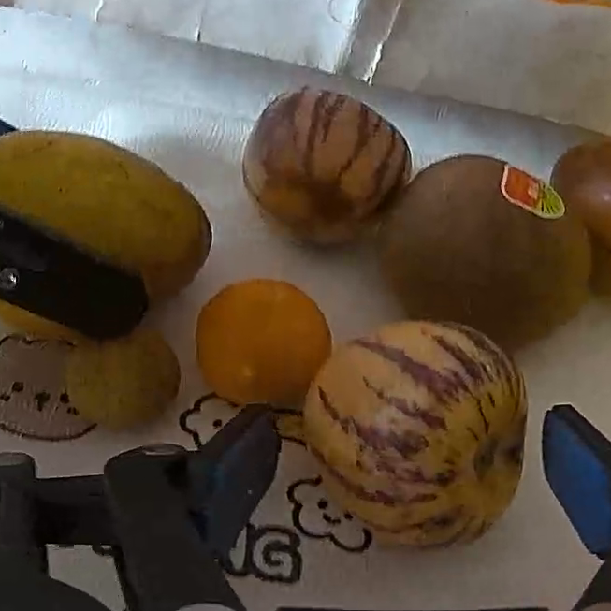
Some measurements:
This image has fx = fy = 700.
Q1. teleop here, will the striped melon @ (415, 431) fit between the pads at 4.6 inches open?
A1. Yes.

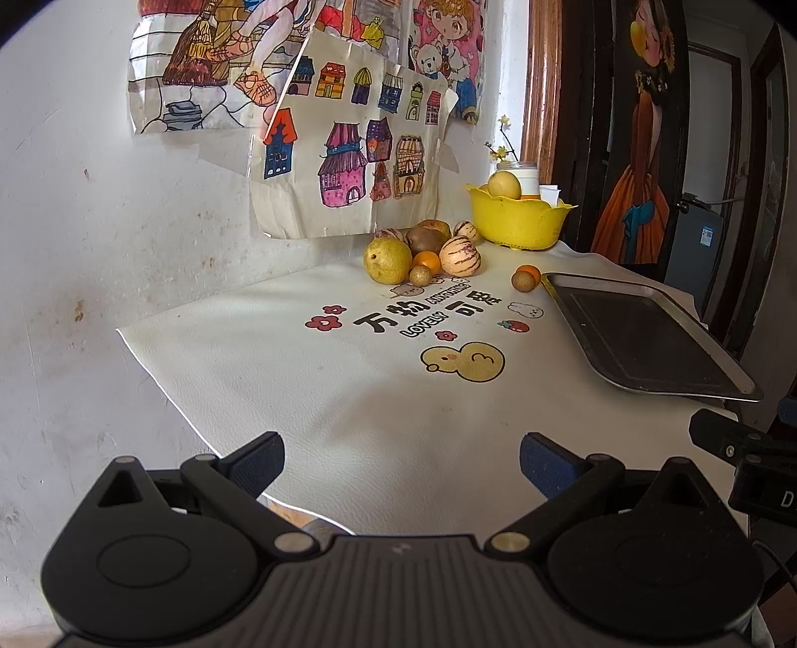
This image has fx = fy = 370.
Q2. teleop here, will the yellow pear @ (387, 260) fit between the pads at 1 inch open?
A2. No.

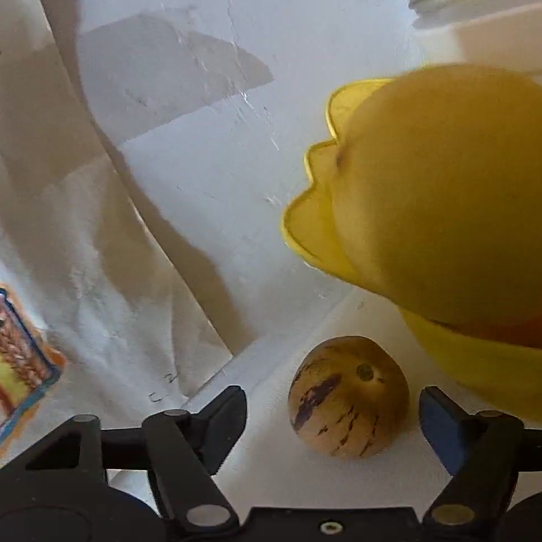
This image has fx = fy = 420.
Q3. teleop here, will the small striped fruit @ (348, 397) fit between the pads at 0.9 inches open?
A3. No.

